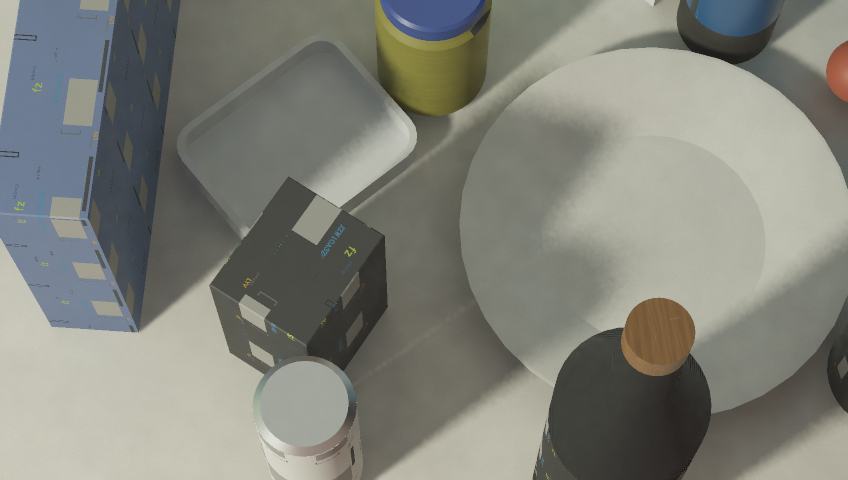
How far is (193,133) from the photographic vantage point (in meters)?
1.182

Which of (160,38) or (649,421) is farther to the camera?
(160,38)

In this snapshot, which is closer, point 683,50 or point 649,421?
point 649,421

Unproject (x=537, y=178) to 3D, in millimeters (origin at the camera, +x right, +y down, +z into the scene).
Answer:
(68, -37, 1178)

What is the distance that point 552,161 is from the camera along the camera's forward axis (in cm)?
118.3

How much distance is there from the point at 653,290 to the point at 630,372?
0.990 ft

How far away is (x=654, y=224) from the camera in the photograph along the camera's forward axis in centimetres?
117.3

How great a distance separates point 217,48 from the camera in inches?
47.85

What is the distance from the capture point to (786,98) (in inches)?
46.44

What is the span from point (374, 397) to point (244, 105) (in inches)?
7.85

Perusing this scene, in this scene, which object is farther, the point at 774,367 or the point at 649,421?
the point at 774,367

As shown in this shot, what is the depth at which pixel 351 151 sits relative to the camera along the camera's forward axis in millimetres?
1189

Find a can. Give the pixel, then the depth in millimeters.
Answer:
(308, 421), 997 millimeters

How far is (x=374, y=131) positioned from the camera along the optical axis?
3.916 feet

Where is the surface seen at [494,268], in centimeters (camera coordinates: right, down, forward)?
(4.1, 1.7, 114.9)

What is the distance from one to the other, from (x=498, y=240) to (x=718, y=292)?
5.22 inches

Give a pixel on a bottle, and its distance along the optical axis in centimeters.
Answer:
[628, 402], 89.4 centimeters

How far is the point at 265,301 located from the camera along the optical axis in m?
1.029

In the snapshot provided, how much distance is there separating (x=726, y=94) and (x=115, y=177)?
1.241 feet
